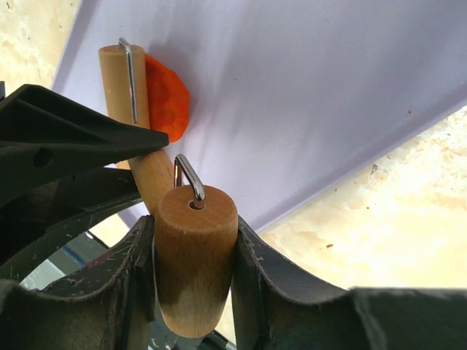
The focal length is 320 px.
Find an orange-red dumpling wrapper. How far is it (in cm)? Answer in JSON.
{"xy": [171, 98], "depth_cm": 22.4}
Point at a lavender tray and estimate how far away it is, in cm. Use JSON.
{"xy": [331, 87], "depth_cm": 18.3}
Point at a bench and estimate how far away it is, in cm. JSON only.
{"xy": [419, 219], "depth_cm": 18.9}
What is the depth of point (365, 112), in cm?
17.9
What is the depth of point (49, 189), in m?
0.162
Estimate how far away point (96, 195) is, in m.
0.170
